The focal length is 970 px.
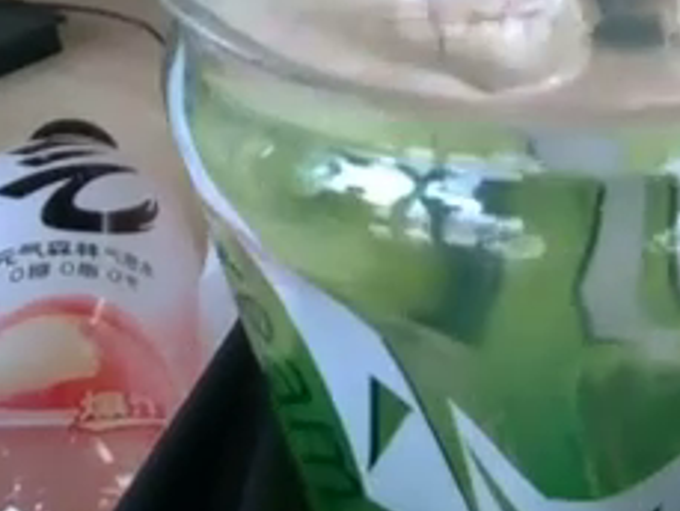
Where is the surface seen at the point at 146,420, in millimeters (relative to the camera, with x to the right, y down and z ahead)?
(-36, 32, 192)

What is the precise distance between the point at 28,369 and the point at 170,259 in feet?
0.15

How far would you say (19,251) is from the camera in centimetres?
22.5

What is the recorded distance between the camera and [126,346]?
0.21 m

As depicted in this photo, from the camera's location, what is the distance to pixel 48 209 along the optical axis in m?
0.23

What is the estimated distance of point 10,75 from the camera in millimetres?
449

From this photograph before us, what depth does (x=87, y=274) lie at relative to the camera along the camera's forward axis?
0.22 metres

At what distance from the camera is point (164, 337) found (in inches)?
8.40

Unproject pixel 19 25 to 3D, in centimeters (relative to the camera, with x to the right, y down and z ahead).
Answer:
(-14.1, -10.2, 47.1)

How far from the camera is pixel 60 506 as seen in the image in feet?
0.56

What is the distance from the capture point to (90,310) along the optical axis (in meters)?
0.21

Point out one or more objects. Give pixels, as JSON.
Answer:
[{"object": "pink bottle", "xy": [25, 467]}]
